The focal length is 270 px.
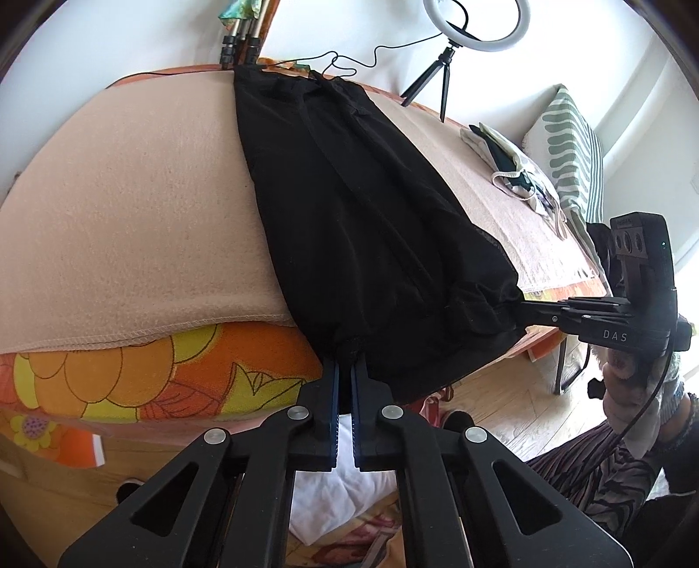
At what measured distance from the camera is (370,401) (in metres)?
0.085

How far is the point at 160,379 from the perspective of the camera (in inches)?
3.93

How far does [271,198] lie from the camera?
0.169 m

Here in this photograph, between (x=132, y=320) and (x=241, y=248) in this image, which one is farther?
(x=241, y=248)

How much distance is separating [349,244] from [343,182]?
0.242ft

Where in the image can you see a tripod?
(446, 57)

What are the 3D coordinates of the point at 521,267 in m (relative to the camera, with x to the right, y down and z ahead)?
(0.206, -0.026, 0.262)

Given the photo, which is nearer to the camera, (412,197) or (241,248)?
(241,248)

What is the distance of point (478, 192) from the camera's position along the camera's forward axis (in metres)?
0.330

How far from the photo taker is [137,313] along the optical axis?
0.108 meters

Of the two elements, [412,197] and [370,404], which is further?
[412,197]

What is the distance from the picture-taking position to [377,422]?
0.243 feet

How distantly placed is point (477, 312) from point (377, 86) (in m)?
0.652

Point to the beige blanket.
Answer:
[131, 196]

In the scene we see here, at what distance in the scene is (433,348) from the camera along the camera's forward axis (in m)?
0.153

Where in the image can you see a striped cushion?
(572, 153)

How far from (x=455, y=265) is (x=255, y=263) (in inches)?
5.54

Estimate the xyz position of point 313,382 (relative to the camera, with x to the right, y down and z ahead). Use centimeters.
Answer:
(-1.2, 3.5, 9.8)

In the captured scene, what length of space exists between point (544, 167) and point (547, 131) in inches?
5.69

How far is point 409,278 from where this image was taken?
17.4 centimetres
